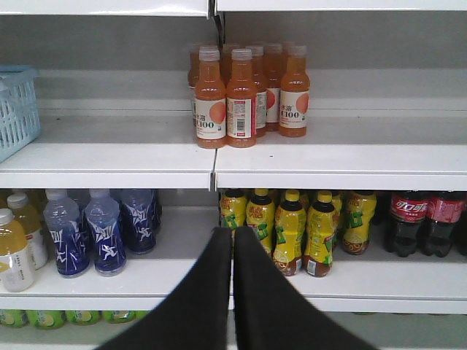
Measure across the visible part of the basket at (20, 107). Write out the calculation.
Physical size ≈ 18.8 cm
Opposite edges: (20, 65), (20, 149)
Size in the image = 149 - 65 = 84 px
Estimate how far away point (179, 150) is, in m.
0.751
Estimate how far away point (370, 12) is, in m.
0.849
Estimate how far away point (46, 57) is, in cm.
91.9
